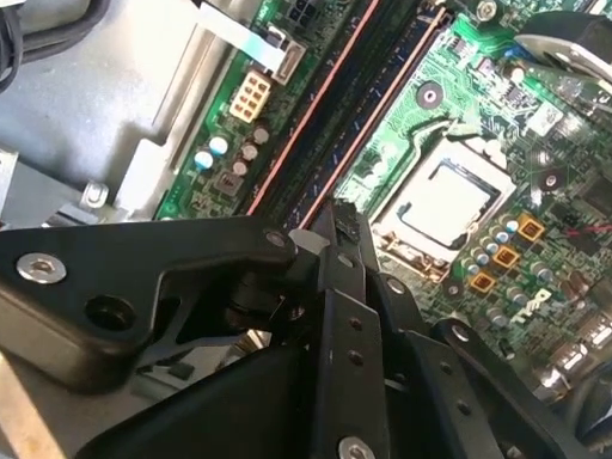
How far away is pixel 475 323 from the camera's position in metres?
0.265

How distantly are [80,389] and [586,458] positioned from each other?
0.293 ft

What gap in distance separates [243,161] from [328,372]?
152mm

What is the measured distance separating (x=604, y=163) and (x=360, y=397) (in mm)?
211

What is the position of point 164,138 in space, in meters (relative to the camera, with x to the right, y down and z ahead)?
(-0.069, -0.044, 0.236)

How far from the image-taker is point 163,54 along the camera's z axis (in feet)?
0.723

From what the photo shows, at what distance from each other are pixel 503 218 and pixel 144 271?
0.650ft

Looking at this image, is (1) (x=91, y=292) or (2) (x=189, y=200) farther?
(2) (x=189, y=200)

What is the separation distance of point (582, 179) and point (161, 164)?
206mm

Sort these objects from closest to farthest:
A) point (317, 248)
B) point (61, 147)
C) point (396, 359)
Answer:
point (396, 359) → point (317, 248) → point (61, 147)

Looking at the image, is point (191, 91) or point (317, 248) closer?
point (317, 248)

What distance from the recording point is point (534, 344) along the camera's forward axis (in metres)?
0.274

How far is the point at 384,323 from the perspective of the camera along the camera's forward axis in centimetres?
10.9

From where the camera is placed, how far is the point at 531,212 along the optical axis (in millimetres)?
234

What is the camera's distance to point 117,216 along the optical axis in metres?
0.234

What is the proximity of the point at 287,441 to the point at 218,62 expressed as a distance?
7.30 inches

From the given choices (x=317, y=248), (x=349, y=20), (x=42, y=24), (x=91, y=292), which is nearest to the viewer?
(x=91, y=292)

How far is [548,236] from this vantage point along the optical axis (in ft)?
0.789

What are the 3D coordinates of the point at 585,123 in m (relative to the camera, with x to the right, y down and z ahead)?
(0.129, -0.049, 0.214)

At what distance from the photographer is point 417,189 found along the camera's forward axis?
226 mm

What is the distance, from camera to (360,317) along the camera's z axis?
94mm

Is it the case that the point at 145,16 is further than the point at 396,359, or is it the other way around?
the point at 145,16

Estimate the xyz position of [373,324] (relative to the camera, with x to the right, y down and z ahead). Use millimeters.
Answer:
(14, 19, 94)
